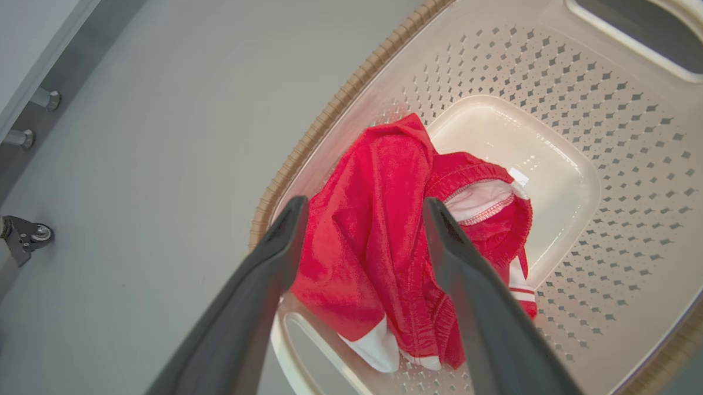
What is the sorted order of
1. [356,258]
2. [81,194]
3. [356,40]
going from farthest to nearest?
[81,194] → [356,40] → [356,258]

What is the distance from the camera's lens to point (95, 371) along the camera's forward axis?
16.80 inches

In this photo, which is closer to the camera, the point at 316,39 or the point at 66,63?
the point at 316,39

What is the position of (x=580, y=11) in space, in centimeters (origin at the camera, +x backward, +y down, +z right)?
(-19.2, -12.9, 15.8)

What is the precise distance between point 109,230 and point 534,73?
61.4 cm

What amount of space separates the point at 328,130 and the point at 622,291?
241mm

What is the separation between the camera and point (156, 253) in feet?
1.41

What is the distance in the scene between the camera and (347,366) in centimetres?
19.7

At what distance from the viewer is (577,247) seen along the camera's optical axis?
250 millimetres

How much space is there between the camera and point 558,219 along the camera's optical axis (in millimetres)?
294

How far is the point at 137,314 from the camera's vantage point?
1.391 ft

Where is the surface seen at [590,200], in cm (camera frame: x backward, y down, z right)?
(-27.0, 0.3, 23.6)

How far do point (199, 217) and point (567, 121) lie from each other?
0.47 meters

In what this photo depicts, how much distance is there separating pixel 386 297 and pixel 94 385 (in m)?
0.54

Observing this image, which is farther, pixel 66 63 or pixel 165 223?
pixel 66 63

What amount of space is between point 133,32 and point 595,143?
69.2 cm

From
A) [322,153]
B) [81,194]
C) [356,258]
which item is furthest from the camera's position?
[81,194]

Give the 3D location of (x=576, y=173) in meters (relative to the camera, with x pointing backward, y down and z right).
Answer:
(-0.292, -0.025, 0.237)

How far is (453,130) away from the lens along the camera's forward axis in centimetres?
34.0

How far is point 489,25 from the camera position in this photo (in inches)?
9.34

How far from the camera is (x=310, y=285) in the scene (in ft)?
0.64

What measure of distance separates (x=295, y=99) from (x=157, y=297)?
1.179ft

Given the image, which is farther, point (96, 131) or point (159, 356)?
point (96, 131)
